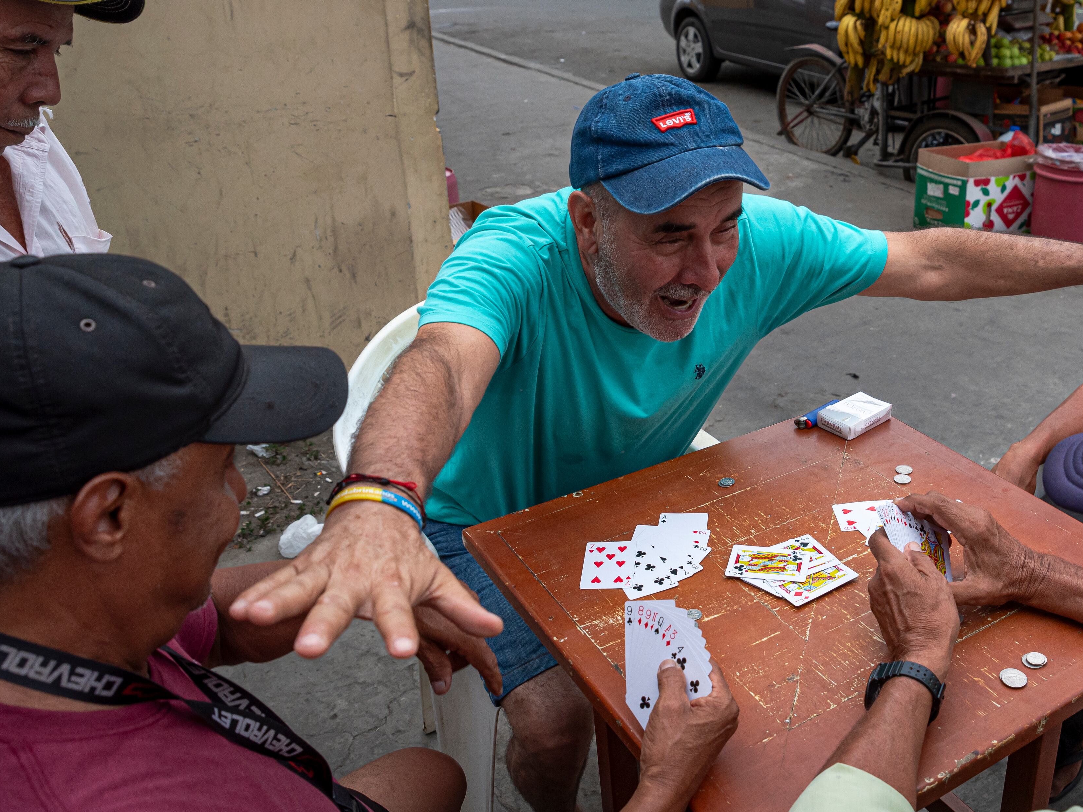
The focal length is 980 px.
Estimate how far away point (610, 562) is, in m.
1.960
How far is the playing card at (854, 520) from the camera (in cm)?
211.7
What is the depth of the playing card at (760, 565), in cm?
196.5
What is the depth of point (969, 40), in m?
6.582
